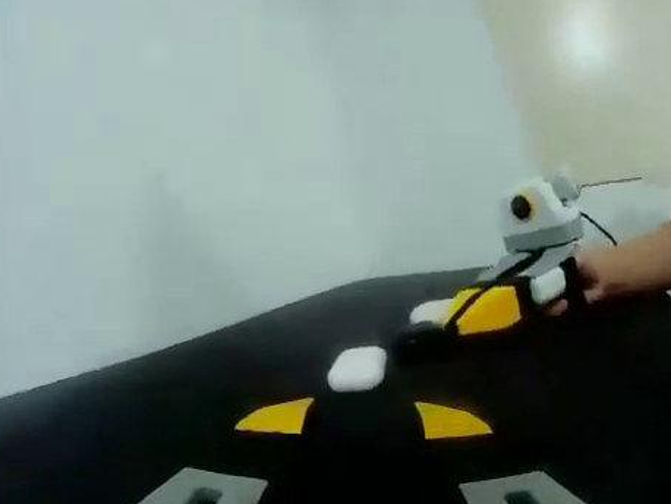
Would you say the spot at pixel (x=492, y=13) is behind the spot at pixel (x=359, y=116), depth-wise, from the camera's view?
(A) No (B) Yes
(A)
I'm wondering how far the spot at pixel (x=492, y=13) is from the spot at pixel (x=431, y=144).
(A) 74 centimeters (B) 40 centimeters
(B)
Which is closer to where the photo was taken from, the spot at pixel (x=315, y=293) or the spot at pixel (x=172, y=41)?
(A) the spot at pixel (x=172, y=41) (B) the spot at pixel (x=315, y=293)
(A)
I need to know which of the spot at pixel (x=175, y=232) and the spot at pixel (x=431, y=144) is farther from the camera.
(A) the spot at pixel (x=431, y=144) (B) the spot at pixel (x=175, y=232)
(A)
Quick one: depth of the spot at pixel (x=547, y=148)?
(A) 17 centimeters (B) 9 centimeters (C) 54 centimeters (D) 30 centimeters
(C)
